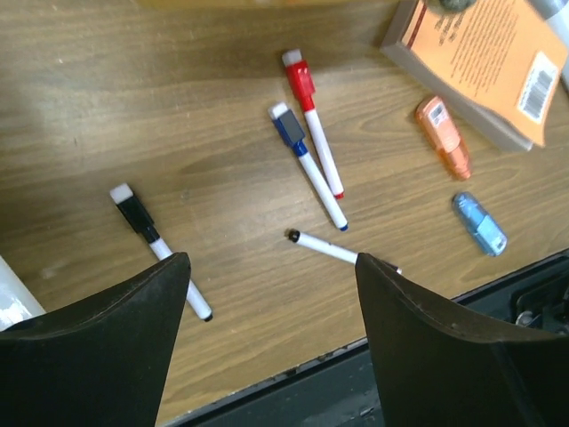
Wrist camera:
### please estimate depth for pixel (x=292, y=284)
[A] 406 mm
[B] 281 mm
[B]

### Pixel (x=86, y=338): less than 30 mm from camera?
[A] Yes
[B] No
[B]

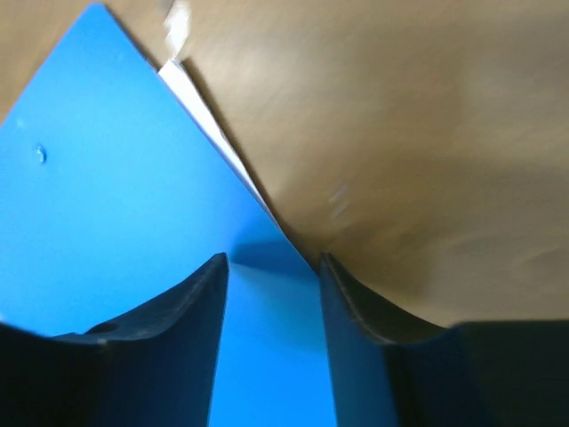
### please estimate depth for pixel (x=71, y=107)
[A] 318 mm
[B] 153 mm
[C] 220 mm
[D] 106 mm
[B]

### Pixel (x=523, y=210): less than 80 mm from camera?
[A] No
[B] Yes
[A]

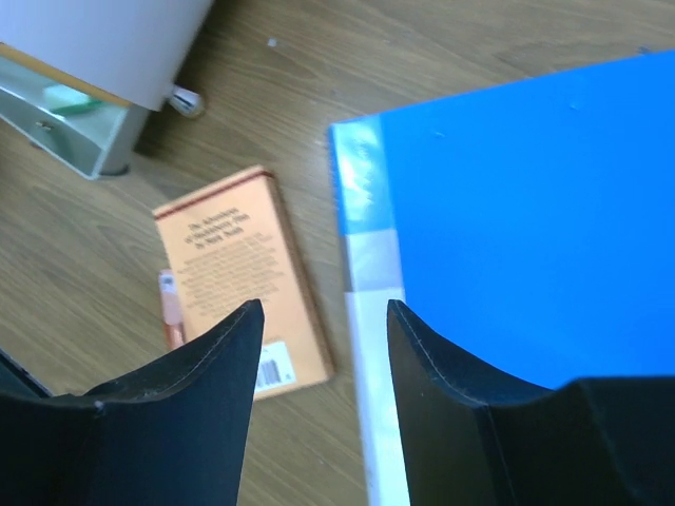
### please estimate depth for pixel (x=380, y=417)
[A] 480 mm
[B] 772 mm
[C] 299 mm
[C]

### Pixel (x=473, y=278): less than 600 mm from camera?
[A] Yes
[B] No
[A]

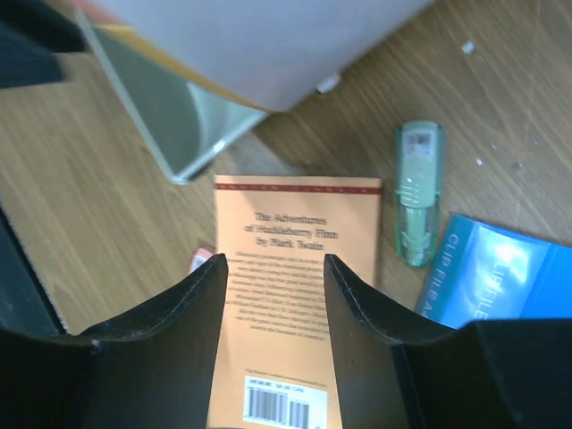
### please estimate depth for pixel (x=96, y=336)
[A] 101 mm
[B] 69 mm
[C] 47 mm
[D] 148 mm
[B]

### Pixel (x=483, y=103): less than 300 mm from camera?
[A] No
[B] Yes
[B]

